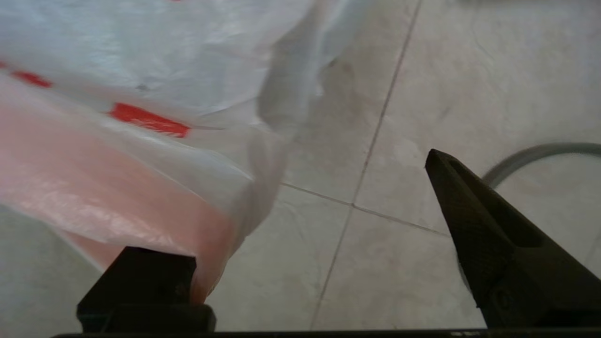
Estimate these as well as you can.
Query: What depth does the camera see pixel (500, 133) at? I need it in mm. Answer in JSON.
Result: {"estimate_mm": 372}
Query: What is the true 3D distance from pixel (246, 279) to pixel (329, 184)? I need it in mm. Answer in JSON.
Result: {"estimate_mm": 179}
Query: How much distance separates the camera from pixel (511, 43)? I need it in mm. Answer in JSON.
Result: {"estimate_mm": 358}
Query: Estimate depth: pixel (297, 290). I need it in mm. Answer in JSON.
Result: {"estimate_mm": 421}
Query: Could you estimate how much farther pixel (246, 279) is from the camera than pixel (456, 73)? I need it in mm. Answer in JSON.
Result: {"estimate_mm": 59}
Query: how far is it pixel (500, 133) to pixel (456, 73)
I need it in mm. Answer in JSON.
Result: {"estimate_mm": 93}
Query: I'd like to know the distance between pixel (297, 290) and pixel (340, 253). I need it in mm. Answer in JSON.
Result: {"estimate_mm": 81}
Query: Estimate how far from the lens pixel (340, 253) is. I need it in mm. Answer in JSON.
Result: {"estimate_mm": 408}
